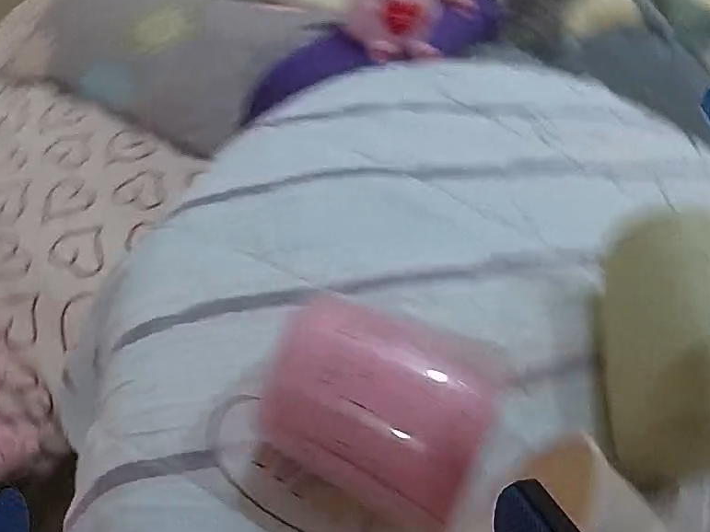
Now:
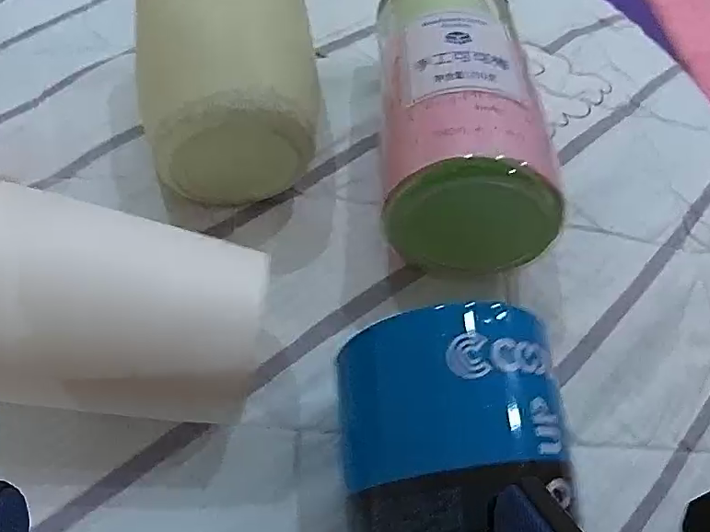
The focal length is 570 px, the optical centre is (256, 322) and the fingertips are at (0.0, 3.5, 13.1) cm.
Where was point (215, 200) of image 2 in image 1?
[642, 471]
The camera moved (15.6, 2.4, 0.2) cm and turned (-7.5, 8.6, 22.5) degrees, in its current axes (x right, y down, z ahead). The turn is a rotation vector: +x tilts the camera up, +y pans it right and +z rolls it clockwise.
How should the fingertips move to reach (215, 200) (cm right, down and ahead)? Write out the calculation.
In image 1: (642, 471)
Lens distortion: too large to triangulate
Depth by eye: about 21.9 cm
Right of the camera = (x - centre x) * depth / focal length = (215 - 256) * 21.9 / 570 = -1.6 cm
Down from the camera = (y - centre y) * depth / focal length = (200 - 322) * 21.9 / 570 = -4.7 cm
Offset = (right, down, depth) - fingertips = (-1.6, -4.7, 21.9) - (0.0, 3.5, 13.1) = (-1.6, -8.2, 8.8) cm
Between the fingers? no
